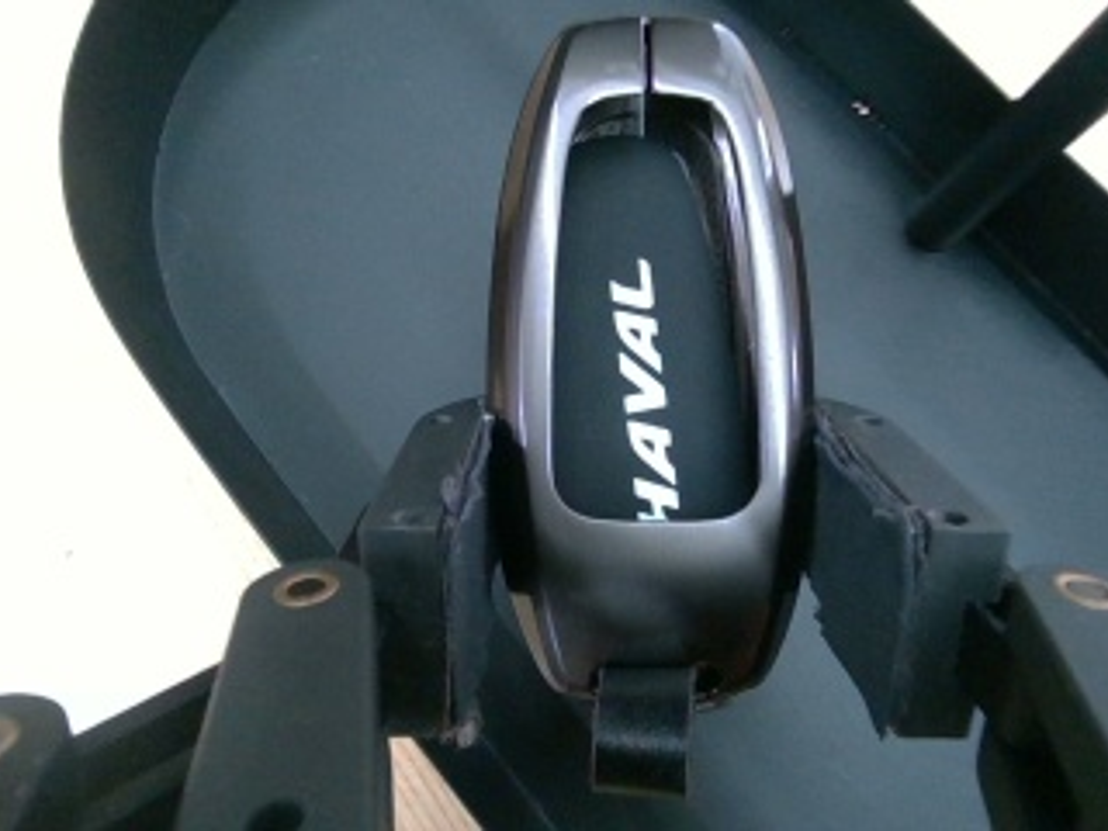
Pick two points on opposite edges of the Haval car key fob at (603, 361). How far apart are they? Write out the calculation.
Real size ≈ 3.8 cm
Edge pixels: (493, 361), (808, 361)
Size in pixels = 808 - 493 = 315 px
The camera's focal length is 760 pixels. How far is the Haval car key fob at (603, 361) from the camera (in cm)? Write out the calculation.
Distance = focal length * real size / size in pixels = 760 * 3.8 / 315 = 9.2 cm
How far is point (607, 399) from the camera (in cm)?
9.0
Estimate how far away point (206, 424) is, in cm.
15.5
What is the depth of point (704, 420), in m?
0.090
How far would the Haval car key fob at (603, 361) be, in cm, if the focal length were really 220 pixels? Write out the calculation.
Distance = focal length * real size / size in pixels = 220 * 3.8 / 315 = 2.7 cm
